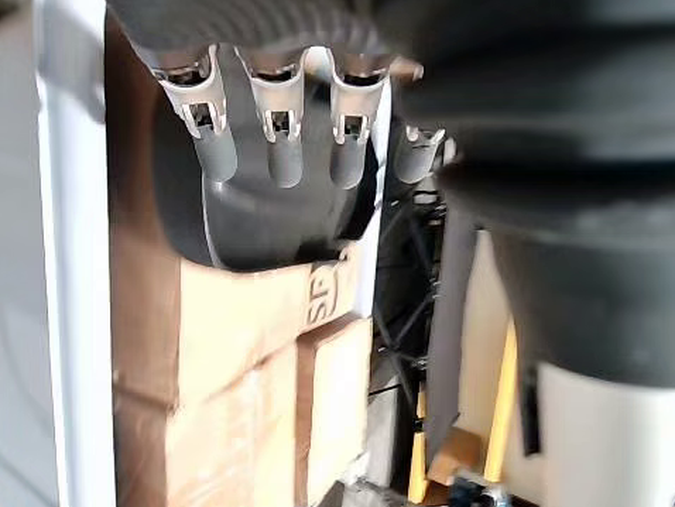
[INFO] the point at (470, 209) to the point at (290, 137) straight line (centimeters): 10.8
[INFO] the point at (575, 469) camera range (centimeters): 6.5
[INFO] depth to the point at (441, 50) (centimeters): 5.8
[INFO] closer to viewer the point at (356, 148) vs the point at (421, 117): point at (421, 117)
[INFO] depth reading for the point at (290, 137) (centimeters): 15.9
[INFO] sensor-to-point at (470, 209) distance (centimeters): 6.4
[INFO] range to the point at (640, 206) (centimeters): 4.9
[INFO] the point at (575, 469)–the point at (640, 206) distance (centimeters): 4.0
